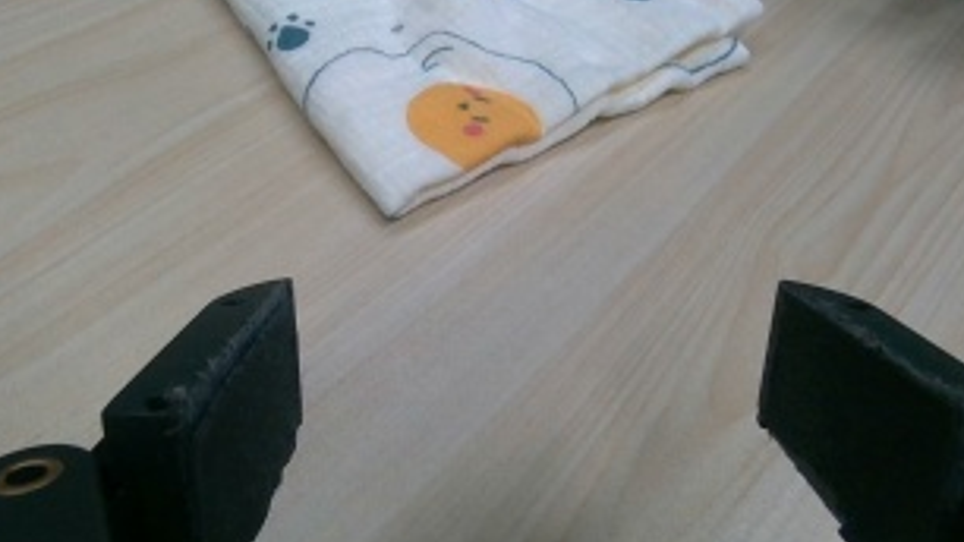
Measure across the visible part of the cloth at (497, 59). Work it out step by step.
Actual size ≈ 15.3 cm
Opposite edges: (272, 59), (745, 59)
Size in the image = 745 - 272 = 473 px
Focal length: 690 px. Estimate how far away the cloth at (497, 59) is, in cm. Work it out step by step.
Distance from the camera = focal length × actual size / size in the image = 690 × 15.3 / 473 = 22.3 cm
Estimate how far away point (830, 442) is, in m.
0.085
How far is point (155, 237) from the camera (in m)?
0.171
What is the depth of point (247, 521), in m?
0.079
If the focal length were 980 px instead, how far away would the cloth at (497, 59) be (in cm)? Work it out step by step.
Distance from the camera = focal length × actual size / size in the image = 980 × 15.3 / 473 = 31.7 cm
